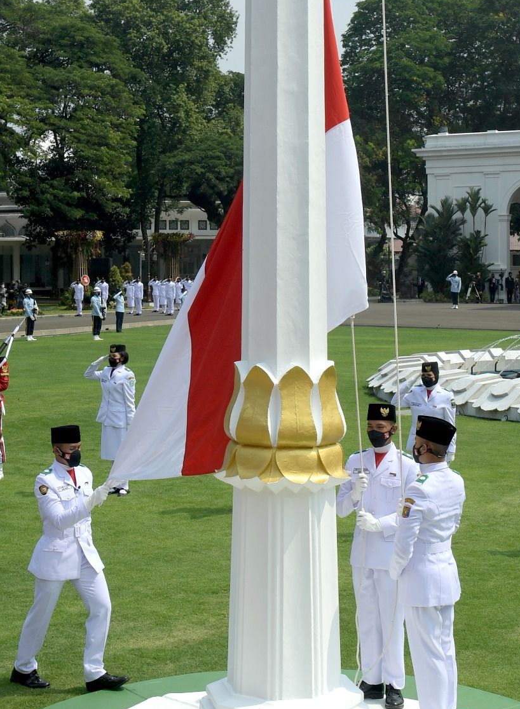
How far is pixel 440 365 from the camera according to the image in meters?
21.6

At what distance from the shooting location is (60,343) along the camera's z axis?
103ft

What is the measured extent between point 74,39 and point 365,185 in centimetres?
1747

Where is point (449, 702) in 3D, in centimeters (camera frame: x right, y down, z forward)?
(101, 187, 559)

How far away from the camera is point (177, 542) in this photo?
1069 cm

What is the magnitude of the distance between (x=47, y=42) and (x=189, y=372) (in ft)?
159

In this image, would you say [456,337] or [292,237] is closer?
[292,237]

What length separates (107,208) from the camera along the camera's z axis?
53960 millimetres

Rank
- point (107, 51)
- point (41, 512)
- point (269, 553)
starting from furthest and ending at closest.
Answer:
point (107, 51) → point (41, 512) → point (269, 553)

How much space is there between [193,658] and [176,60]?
5446 cm

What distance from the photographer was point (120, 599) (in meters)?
8.90

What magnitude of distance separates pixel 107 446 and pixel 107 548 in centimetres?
303

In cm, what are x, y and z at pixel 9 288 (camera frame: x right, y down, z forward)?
(-1298, -342, 5357)

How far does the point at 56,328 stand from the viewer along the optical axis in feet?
119

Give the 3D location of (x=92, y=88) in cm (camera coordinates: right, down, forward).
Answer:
(-800, -1270, 4946)

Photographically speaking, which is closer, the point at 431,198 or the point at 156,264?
the point at 431,198

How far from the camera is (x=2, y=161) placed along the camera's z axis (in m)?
44.0

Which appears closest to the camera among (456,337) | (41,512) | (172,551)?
(41,512)

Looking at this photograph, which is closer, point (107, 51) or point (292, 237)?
point (292, 237)

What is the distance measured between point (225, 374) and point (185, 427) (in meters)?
0.40

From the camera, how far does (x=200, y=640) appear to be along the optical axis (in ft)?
26.0

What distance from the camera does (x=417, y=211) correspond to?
67649mm

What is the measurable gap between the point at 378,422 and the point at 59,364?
1995 cm
